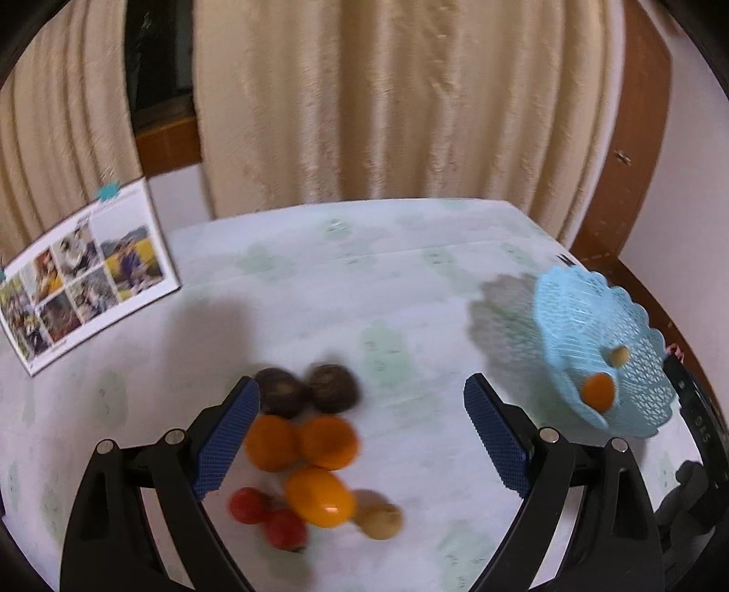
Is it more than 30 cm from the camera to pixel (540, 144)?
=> Yes
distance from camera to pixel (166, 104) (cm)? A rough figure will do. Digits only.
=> 46
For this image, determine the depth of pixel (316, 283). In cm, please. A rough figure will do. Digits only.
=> 30
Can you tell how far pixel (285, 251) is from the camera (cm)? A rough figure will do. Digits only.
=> 34
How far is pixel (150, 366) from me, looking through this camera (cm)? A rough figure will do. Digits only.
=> 21
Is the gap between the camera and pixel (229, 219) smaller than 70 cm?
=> Yes
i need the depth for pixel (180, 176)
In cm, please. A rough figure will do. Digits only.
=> 52
